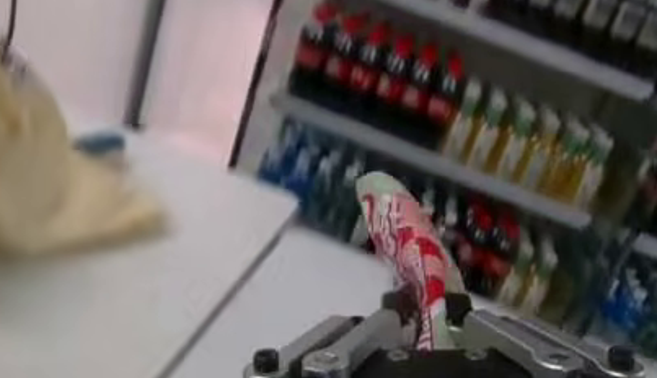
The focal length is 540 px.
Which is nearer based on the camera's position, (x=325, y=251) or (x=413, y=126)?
(x=325, y=251)

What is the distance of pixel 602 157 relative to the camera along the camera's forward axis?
118.3 centimetres

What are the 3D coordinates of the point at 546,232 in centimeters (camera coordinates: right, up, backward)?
(58.1, -11.5, -136.5)

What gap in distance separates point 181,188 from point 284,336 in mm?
247

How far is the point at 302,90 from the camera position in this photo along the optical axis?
4.256 feet

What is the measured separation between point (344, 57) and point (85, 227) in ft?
2.897

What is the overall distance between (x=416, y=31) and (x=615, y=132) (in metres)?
0.559

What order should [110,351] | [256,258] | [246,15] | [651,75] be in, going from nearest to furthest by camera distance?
[110,351], [256,258], [651,75], [246,15]

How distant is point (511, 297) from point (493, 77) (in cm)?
56.8

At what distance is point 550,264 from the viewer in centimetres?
127.9

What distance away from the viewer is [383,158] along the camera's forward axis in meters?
1.420

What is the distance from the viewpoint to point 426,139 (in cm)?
127.8

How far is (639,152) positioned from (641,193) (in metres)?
0.093

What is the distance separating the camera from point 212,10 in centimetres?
188.2

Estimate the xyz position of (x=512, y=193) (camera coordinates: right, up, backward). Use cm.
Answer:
(44.0, -1.0, -123.2)

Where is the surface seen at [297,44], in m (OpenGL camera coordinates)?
(-0.070, 0.343, -1.280)

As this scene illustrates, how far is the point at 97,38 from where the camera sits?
1840 millimetres

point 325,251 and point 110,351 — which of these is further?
point 325,251

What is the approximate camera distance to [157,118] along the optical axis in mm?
2016

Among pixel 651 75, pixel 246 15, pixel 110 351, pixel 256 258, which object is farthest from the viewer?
pixel 246 15

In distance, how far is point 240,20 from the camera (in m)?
1.872

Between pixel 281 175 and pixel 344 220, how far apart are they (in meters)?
0.195

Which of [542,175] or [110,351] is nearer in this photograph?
[110,351]
